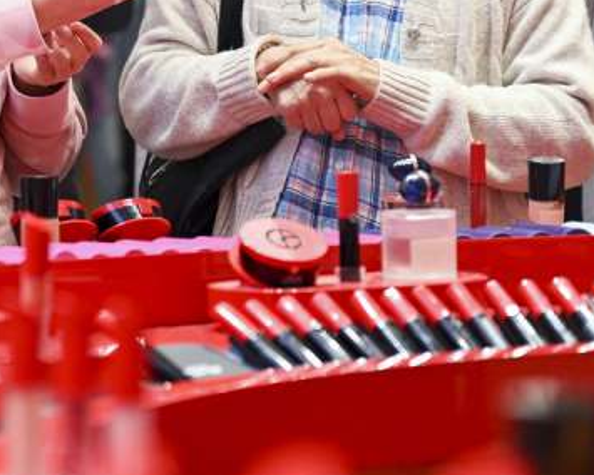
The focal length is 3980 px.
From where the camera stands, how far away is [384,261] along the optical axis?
16.9ft

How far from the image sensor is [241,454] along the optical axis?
419 centimetres

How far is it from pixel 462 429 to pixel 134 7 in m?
4.44

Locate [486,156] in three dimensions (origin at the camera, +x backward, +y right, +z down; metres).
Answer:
(-5.91, 0.28, -0.12)

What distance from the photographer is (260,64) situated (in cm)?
580

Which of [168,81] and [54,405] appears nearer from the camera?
[54,405]

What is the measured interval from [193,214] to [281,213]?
0.24 m

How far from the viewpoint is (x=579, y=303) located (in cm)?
498

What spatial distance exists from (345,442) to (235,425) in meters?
0.24

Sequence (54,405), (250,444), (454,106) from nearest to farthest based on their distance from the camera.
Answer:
(54,405) → (250,444) → (454,106)

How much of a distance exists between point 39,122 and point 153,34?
49 cm

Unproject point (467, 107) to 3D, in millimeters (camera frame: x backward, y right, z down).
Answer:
(-5900, 252, -192)

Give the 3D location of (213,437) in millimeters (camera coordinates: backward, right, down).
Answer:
(-4135, -87, 207)

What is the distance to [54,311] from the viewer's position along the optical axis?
14.1 feet

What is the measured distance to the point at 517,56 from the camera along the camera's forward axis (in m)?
6.19

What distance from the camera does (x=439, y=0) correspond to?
6082mm

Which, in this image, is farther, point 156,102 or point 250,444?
point 156,102

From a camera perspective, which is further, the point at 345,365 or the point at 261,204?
the point at 261,204

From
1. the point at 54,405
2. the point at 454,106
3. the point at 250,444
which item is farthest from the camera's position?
the point at 454,106

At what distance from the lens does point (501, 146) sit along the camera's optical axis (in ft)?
19.7

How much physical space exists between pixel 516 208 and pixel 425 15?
396 mm

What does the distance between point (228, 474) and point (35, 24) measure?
1243 millimetres

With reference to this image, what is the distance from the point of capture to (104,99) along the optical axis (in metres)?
15.1
